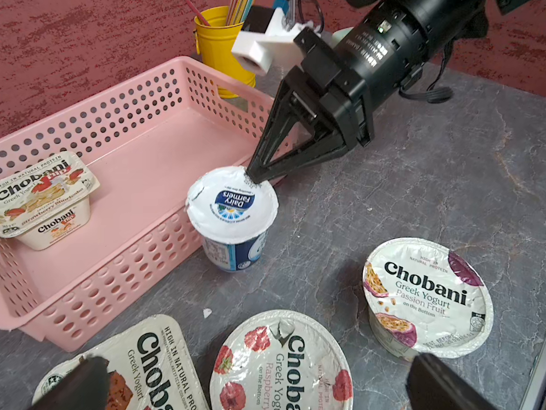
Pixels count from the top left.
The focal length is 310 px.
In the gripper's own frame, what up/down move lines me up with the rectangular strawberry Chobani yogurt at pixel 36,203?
8.4 cm down
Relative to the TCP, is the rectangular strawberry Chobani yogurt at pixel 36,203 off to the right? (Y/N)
N
